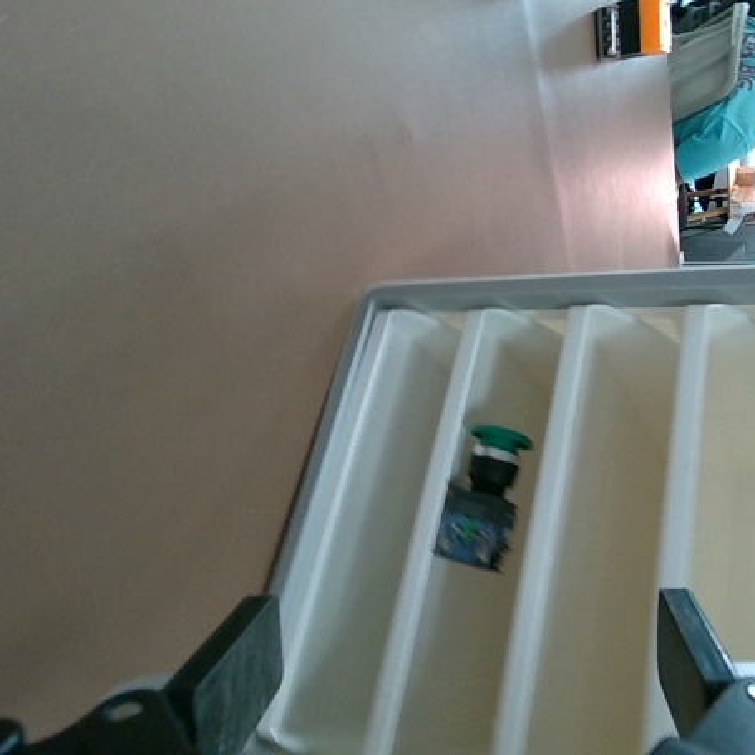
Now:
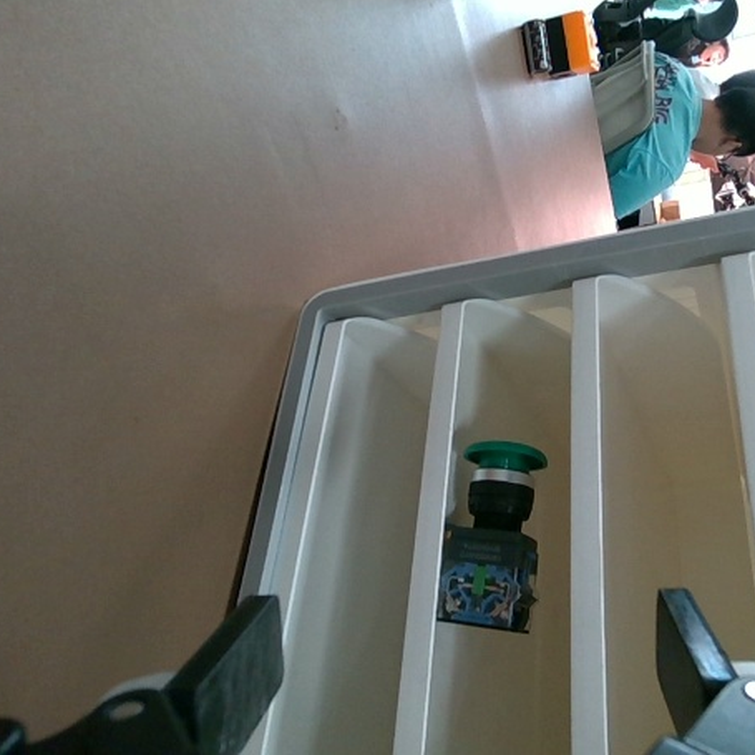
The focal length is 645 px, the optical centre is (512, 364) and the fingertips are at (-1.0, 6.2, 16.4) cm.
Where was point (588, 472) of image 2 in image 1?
[555, 462]
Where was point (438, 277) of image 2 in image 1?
[468, 288]
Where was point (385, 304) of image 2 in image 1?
[425, 301]
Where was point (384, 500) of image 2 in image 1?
[409, 454]
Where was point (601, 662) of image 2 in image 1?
[540, 602]
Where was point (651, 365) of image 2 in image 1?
[636, 374]
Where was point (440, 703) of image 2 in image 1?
[430, 615]
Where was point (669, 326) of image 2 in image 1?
[650, 346]
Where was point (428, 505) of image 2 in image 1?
[436, 469]
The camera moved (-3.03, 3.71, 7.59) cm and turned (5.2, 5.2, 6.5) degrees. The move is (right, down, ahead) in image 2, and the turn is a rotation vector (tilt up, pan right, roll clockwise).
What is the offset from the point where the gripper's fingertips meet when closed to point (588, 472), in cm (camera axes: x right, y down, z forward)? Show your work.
Match in image 1: (555, 462)
Lens distortion: small
Corrected for the turn = (555, 462) rotated by (-5.2, -5.2, -6.5) degrees = (511, 520)
Shift in x = 511 - 588 = -77 px
Pixels from centre = 511 - 512 = -1 px
Depth = (focal length * move right - pixels from centre * move ahead) / shift = (645 * (-3.03) - (-1) * 7.59) / (-77) = (-1954.35 - (-7.59)) / (-77) = -1946.76 / (-77) = 25.3 cm
Right of the camera = (x - centre x) * depth / focal length = (588 - 512) * 25.3 / 645 = 3.0 cm
Down from the camera = (y - centre y) * depth / focal length = (472 - 364) * 25.3 / 645 = 4.2 cm
Offset = (right, down, depth) - fingertips = (3.0, 4.2, 25.3) - (-1.0, 6.2, 16.4) = (4.0, -2.0, 8.9) cm
Between the fingers? no
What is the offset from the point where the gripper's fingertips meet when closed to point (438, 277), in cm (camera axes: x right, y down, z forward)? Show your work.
Match in image 1: (468, 288)
Lens distortion: small
Corrected for the turn = (468, 288) rotated by (-5.2, -5.2, -6.5) degrees = (404, 355)
Shift in y = 355 - 277 = 78 px
Pixels from centre = 355 - 364 = -9 px
Depth = (focal length * move down - pixels from centre * move ahead) / shift = (645 * 3.71 - (-9) * 7.59) / 78 = (2392.95 - (-68.31)) / 78 = 2461.26 / 78 = 31.6 cm
Right of the camera = (x - centre x) * depth / focal length = (438 - 512) * 31.6 / 645 = -3.6 cm
Down from the camera = (y - centre y) * depth / focal length = (277 - 364) * 31.6 / 645 = -4.3 cm
Offset = (right, down, depth) - fingertips = (-3.6, -4.3, 31.6) - (-1.0, 6.2, 16.4) = (-2.6, -10.5, 15.2) cm
Between the fingers? no
